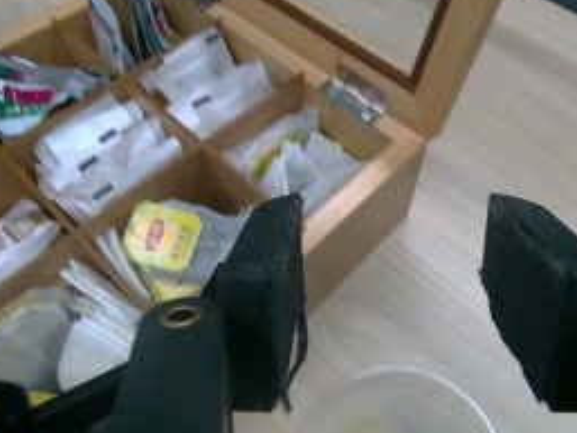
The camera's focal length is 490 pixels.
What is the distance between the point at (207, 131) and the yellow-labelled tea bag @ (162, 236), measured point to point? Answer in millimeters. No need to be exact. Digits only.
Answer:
71
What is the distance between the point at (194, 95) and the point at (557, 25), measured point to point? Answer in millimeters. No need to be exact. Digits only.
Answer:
326
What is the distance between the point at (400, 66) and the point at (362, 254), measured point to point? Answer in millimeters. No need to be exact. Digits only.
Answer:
107
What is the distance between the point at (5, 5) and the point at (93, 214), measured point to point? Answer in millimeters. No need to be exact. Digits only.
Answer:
307
